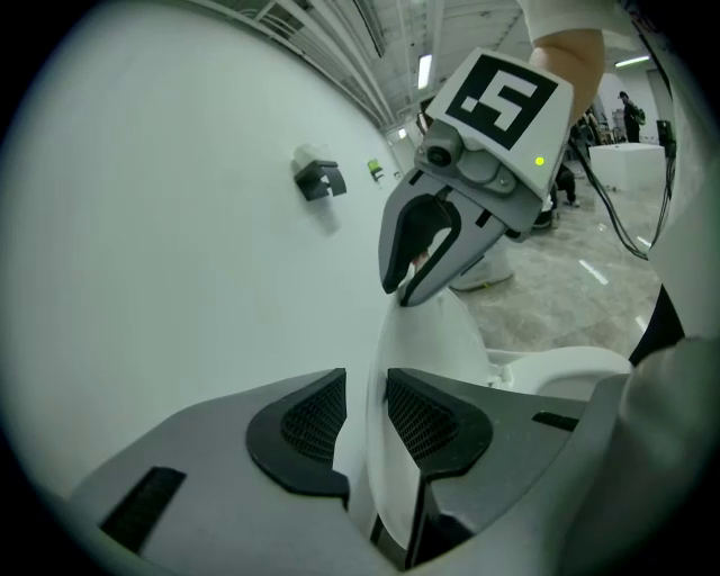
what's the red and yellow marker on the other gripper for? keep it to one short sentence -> the marker on the other gripper is actually black and white, and it looks like a tracking tag.
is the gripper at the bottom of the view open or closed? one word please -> open
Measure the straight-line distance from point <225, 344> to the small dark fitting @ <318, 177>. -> 557mm
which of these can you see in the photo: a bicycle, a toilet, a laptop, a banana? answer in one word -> toilet
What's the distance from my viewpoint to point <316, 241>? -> 548mm
